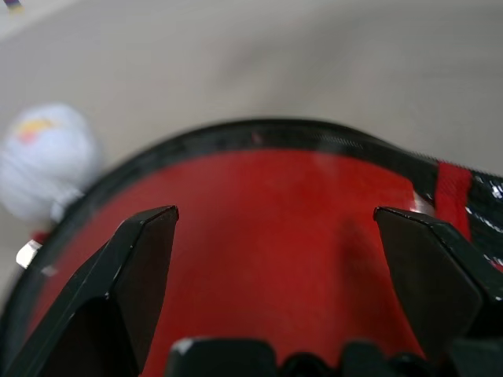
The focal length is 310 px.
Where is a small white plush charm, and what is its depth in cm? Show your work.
Position in the image: (51, 157)
Edge pixels: (5, 207), (83, 118)
Size in the image = sqrt((83 - 5)^2 + (207 - 118)^2) = 118 px
Actual size: about 6.7 cm
Distance from the camera = focal length * actual size / size in the image = 310 * 6.7 / 118 = 17.6 cm
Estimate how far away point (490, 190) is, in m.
0.111
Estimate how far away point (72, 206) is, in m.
0.154
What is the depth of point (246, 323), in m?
0.076
